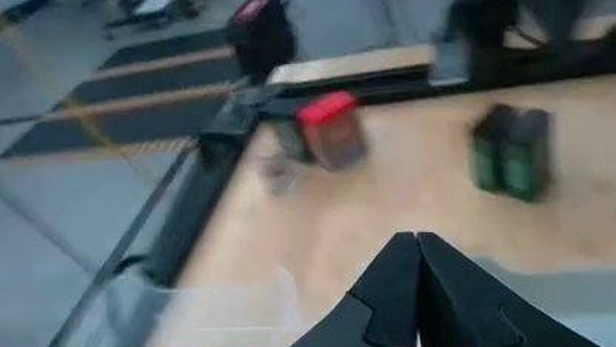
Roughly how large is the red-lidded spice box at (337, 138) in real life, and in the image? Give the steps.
Physical size ≈ 9.1 cm
Edges: (324, 97), (346, 165)
Apparent size = sqrt((346 - 324)^2 + (165 - 97)^2) = 71 px
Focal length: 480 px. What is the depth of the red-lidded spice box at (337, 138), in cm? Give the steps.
Distance from the camera = focal length * physical size / apparent size = 480 * 9.1 / 71 = 61.5 cm
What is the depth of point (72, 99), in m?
3.279
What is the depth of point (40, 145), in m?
2.881
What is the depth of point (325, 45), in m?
2.906
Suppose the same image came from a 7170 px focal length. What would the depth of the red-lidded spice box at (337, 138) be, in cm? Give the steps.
Distance from the camera = focal length * physical size / apparent size = 7170 * 9.1 / 71 = 919.0 cm
